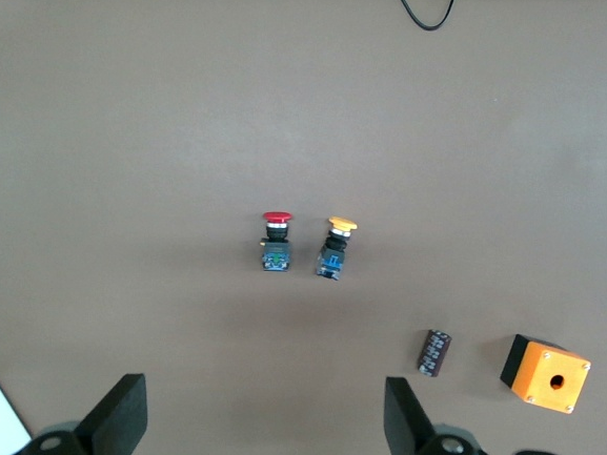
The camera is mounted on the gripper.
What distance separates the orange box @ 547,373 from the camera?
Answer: 0.549m
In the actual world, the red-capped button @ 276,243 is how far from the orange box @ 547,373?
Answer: 0.409m
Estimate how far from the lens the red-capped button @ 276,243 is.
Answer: 0.542m
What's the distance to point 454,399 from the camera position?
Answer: 0.610m
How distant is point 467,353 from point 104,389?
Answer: 0.537m
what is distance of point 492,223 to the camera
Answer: 0.585m
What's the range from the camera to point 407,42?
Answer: 0.553m
